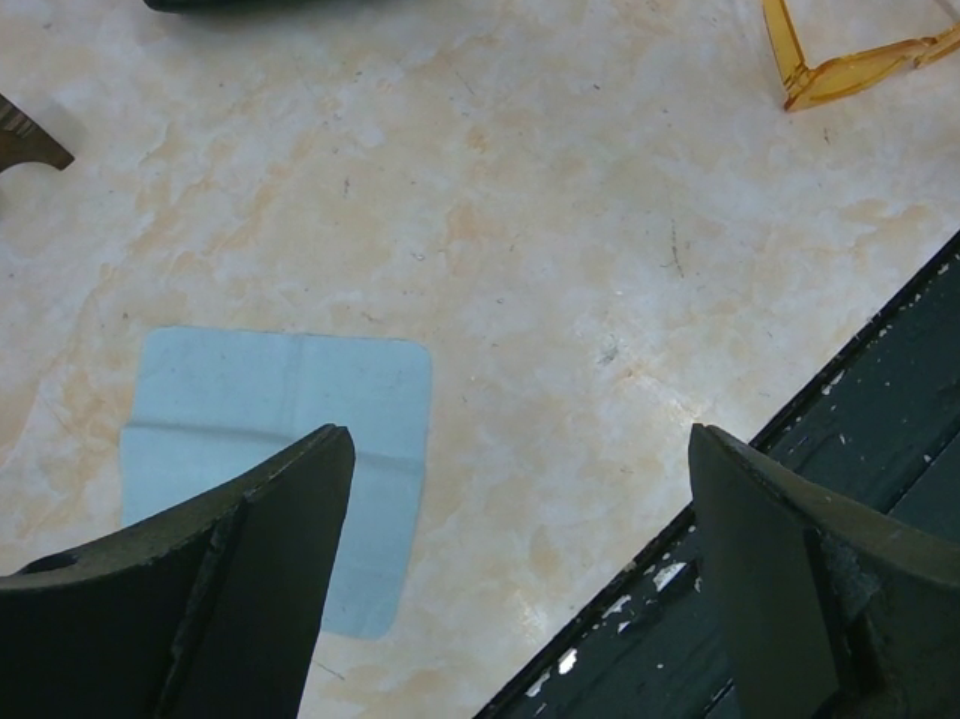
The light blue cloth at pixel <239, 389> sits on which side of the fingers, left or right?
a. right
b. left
b
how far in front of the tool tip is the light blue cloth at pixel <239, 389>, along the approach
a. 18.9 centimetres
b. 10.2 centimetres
b
